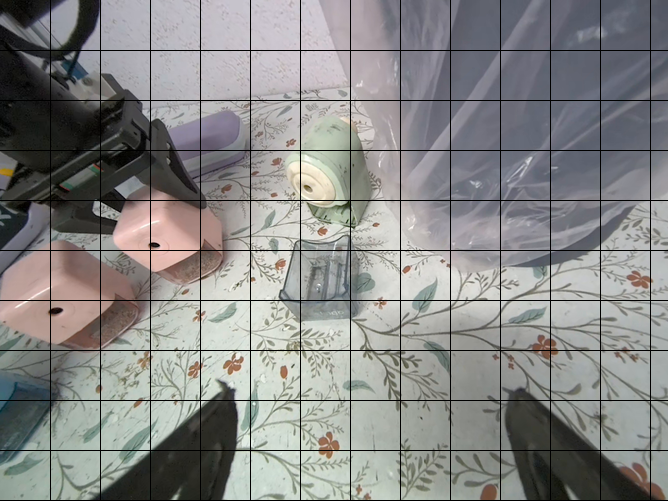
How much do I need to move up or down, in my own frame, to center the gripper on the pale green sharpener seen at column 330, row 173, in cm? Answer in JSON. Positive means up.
{"up_cm": 3.5}
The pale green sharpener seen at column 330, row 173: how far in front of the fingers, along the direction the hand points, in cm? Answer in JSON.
{"answer_cm": 17.7}
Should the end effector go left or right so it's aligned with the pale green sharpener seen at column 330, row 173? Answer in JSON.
{"answer": "left"}
